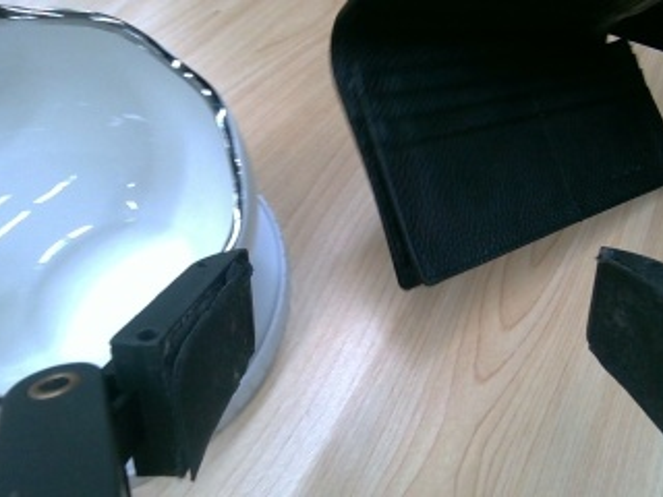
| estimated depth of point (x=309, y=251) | 22.7 centimeters |
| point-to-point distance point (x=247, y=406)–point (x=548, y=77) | 20.7 centimeters |
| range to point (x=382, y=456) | 17.4 centimeters |
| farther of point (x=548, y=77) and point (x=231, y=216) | Point (x=548, y=77) |
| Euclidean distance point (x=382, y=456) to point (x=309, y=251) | 10.1 centimeters |
